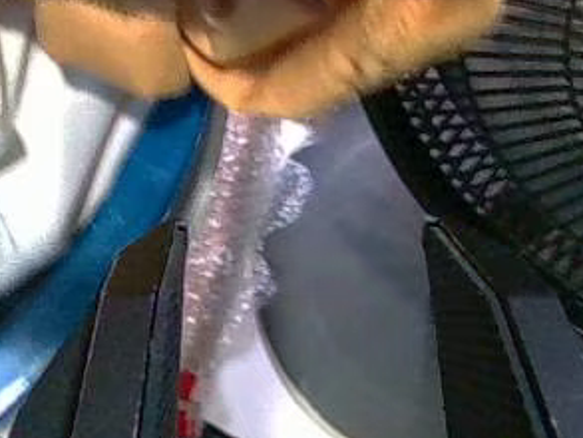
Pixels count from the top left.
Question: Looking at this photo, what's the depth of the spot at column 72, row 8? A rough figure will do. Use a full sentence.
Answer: The range from the camera to the spot at column 72, row 8 is 14 cm.

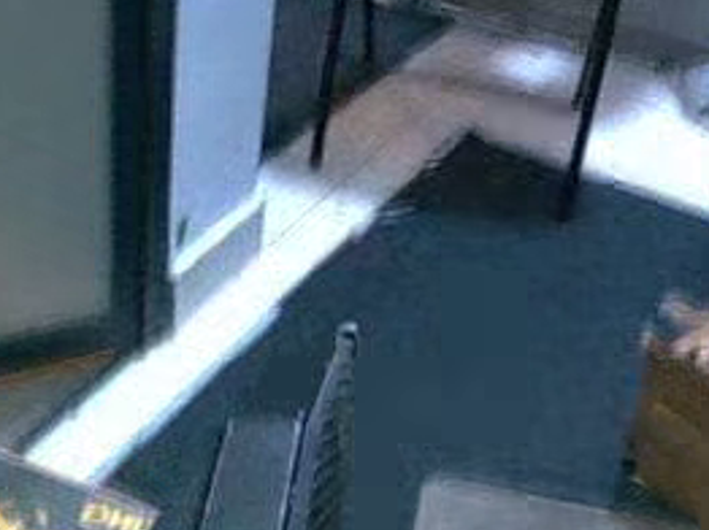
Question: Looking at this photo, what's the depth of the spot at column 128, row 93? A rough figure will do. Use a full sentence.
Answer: The range from the camera to the spot at column 128, row 93 is 107 cm.

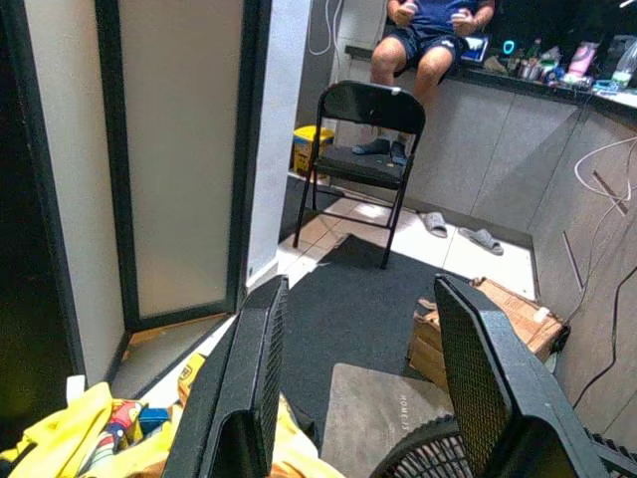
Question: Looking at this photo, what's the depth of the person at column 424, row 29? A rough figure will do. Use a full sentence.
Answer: The range from the camera to the person at column 424, row 29 is 171 cm.

